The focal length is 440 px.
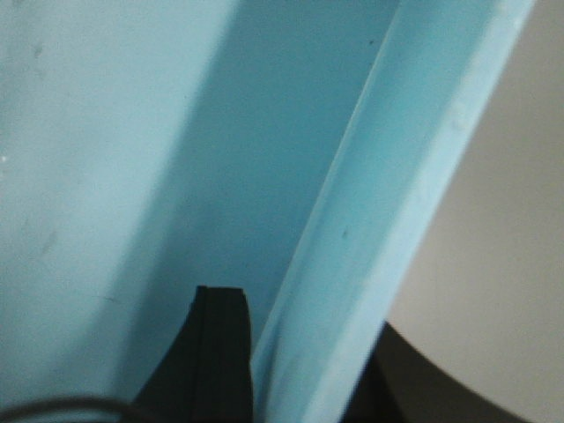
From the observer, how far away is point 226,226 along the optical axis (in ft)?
0.561

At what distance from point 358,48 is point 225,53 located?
5.2 cm

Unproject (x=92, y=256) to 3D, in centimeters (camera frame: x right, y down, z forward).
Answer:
(-7.2, 2.2, 16.7)

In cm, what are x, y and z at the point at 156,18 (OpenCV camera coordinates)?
(-4.7, -6.8, 16.6)

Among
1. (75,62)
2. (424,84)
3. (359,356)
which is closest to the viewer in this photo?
(359,356)

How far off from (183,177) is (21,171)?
5.9cm

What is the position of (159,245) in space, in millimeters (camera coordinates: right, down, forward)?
(-47, 19, 169)

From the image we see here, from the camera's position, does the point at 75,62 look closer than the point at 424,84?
No

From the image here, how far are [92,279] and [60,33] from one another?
0.093 meters

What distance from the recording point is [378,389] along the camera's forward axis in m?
0.076

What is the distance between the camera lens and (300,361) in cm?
8.9

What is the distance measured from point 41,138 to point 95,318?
0.071m

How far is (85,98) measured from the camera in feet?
0.538

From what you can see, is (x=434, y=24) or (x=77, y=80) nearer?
(x=434, y=24)

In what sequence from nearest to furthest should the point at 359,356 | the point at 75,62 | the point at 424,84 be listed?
1. the point at 359,356
2. the point at 424,84
3. the point at 75,62

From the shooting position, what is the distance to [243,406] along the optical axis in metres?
0.074

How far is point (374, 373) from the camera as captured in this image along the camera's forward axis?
0.257 feet

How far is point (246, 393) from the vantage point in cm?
7.7

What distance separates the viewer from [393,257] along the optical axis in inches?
2.88

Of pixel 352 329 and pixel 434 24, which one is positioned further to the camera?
pixel 434 24

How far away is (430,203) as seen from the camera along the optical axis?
0.071 metres

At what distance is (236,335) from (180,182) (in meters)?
0.087
